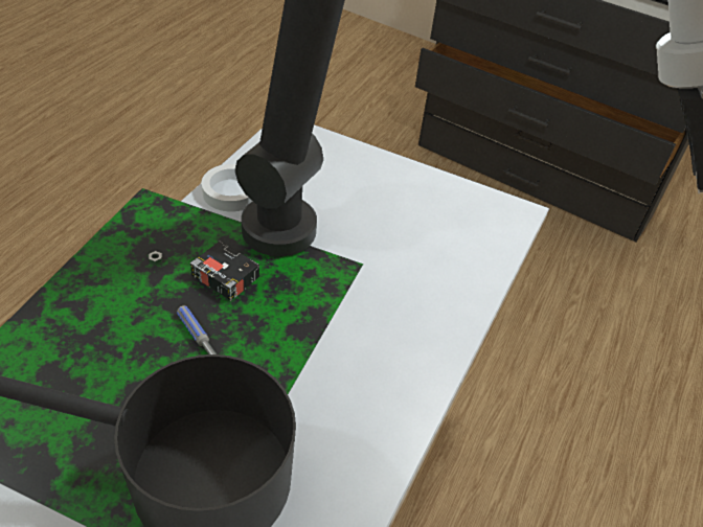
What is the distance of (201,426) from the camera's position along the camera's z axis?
36.00 inches

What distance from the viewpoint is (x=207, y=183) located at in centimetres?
123.3

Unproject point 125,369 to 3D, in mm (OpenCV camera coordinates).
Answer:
(-312, 146, 971)

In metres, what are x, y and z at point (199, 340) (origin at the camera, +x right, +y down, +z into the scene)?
(-0.215, 0.109, 0.999)

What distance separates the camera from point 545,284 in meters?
2.231

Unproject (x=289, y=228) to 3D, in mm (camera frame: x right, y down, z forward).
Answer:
(-100, -56, 1145)

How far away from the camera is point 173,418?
910mm

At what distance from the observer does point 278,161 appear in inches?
40.76

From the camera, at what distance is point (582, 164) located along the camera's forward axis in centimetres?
234.4

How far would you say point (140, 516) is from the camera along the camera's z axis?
799 mm

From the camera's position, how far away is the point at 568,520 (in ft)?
5.529

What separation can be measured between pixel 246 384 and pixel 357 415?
16.2cm

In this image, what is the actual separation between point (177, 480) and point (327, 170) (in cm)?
65.9

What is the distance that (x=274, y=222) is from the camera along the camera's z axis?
1.130m

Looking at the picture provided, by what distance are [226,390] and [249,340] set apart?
0.132 m

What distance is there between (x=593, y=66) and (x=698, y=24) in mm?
1492

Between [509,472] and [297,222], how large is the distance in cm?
96.2

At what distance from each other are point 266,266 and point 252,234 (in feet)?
0.180
